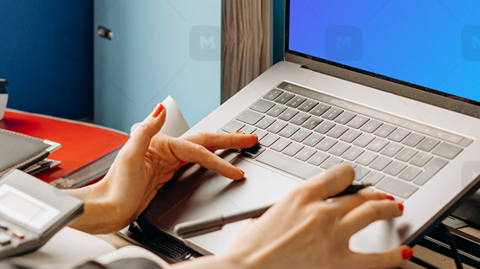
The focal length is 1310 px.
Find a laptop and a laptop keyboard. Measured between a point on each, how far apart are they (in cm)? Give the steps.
Laptop: pixel (386, 37), depth ≈ 112.4 cm
Laptop keyboard: pixel (344, 137), depth ≈ 109.4 cm
Gap across the image ≈ 9.2 cm
Depth gap = 112.4 − 109.4 = 3.0 cm
Distance = √(gap across the image² + depth gap²) = √(9.2² + 3.0²) = 9.7 cm
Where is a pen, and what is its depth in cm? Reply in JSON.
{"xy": [228, 219], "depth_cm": 100.6}
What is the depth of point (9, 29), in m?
1.386
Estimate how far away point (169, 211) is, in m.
1.102
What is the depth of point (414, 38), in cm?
109.9
